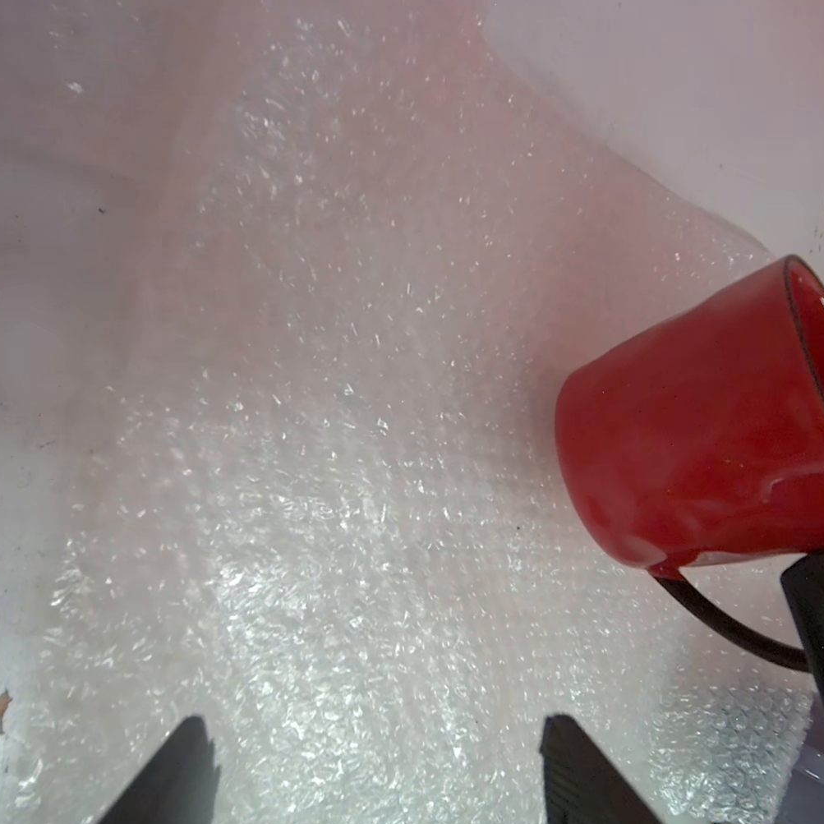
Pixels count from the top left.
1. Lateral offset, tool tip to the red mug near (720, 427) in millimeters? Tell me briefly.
Looks like 108 mm to the right.
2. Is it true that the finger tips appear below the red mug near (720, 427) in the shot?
Yes.
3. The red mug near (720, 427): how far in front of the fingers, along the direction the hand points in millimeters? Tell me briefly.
I'd say 91 mm.
